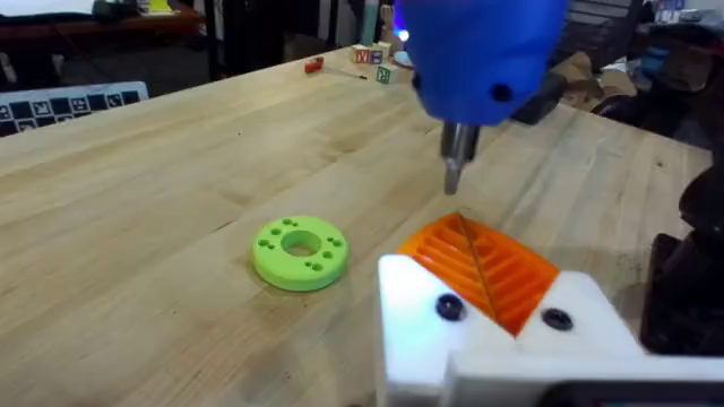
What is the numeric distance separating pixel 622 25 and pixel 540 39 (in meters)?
1.94

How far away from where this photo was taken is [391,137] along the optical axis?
2.086ft

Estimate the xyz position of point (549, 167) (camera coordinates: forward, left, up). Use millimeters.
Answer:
(625, -289, 60)

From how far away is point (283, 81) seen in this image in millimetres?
764

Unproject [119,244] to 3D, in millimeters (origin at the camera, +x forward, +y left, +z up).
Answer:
(382, 222, -35)

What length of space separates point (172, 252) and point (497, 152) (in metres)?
0.49

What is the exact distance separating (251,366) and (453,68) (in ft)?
0.88

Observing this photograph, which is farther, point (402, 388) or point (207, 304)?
point (207, 304)

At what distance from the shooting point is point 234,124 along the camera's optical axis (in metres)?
0.60

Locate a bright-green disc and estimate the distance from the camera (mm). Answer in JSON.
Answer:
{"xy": [301, 249], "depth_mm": 403}

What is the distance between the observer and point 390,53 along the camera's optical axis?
98.2 cm

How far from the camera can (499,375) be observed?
75 millimetres

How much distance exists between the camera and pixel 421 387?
8.8 cm

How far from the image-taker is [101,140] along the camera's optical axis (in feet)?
1.71

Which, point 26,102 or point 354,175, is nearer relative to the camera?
point 354,175

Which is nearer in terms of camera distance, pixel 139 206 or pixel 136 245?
pixel 136 245

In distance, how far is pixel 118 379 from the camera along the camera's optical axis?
282mm

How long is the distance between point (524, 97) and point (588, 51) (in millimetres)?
1871
